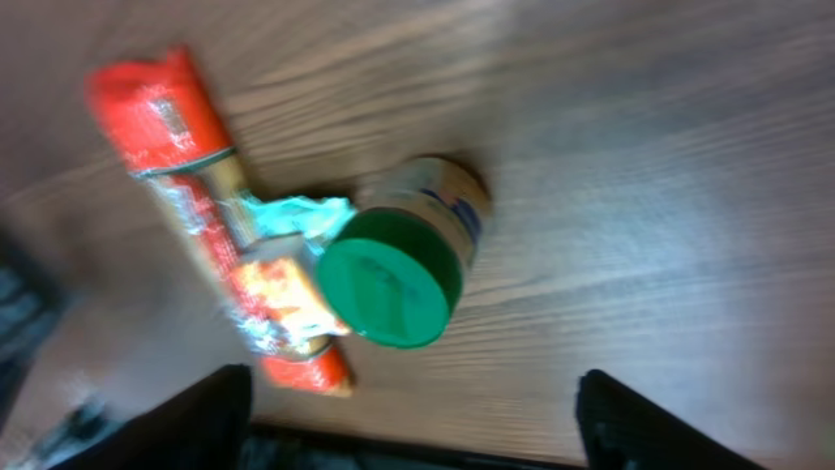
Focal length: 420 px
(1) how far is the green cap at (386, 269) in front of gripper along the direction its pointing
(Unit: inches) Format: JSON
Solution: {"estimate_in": 3.4}
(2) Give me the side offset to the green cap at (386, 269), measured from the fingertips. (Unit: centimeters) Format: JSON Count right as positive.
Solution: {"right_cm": -1.2}
